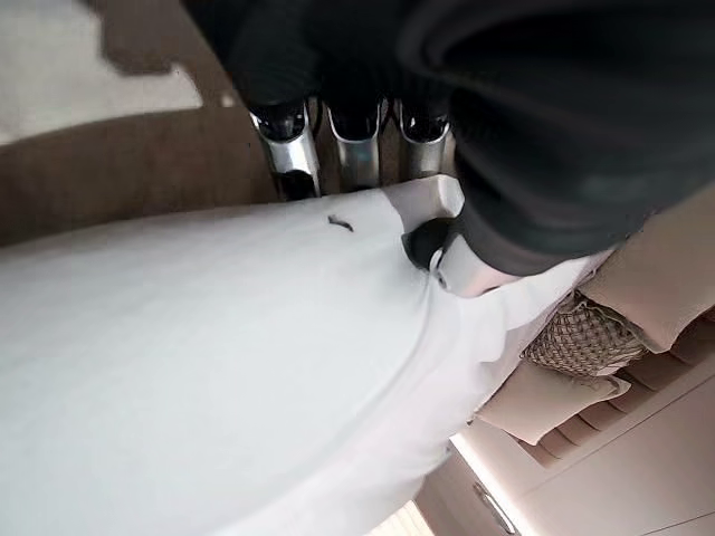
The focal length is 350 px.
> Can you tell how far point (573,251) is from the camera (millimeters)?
103
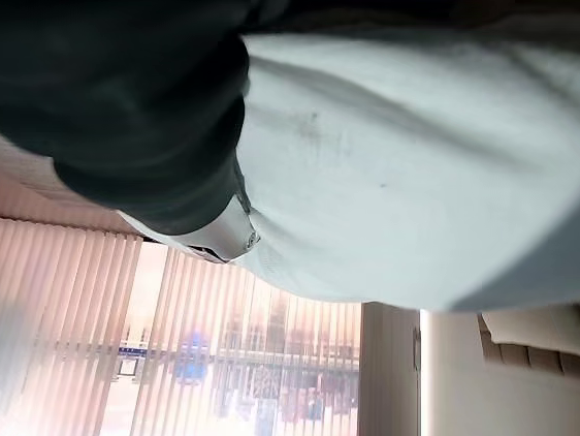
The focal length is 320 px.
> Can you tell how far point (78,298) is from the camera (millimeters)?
1461
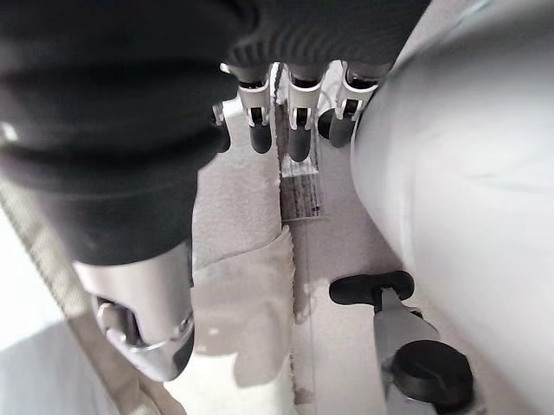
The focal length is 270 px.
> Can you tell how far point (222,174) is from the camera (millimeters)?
410
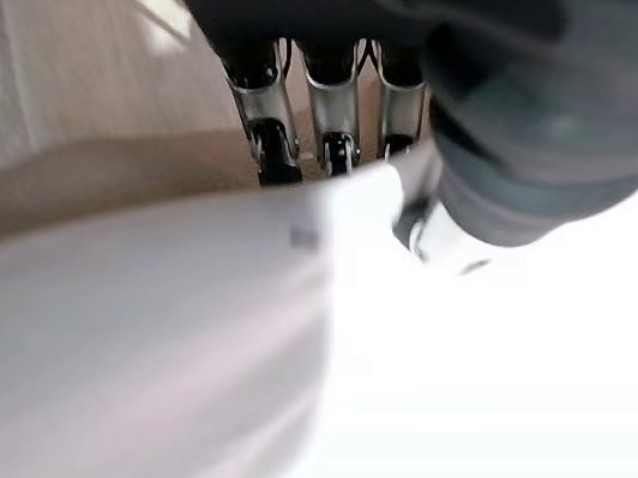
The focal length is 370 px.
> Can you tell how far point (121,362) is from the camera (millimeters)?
144
